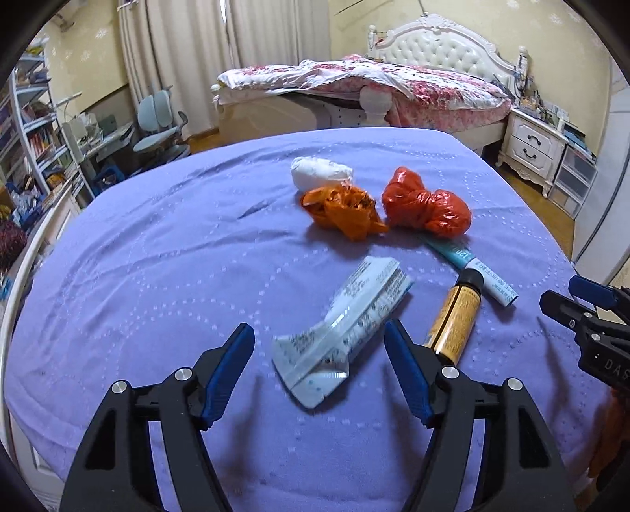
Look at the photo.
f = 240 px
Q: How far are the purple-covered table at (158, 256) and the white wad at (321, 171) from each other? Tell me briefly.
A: About 17.6 centimeters.
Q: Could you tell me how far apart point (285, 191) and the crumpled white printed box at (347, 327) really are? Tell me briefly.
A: Around 17.2 centimeters.
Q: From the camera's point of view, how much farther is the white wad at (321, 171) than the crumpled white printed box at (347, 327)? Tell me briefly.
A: About 8.0 centimeters further away.
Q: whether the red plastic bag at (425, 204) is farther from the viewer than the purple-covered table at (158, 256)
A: no
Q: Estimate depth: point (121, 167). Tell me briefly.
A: That's 176.9 centimeters.
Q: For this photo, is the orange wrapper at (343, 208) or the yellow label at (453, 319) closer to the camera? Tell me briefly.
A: The yellow label.
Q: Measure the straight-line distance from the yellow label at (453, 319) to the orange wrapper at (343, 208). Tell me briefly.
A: Around 10.6 centimeters, point to point.
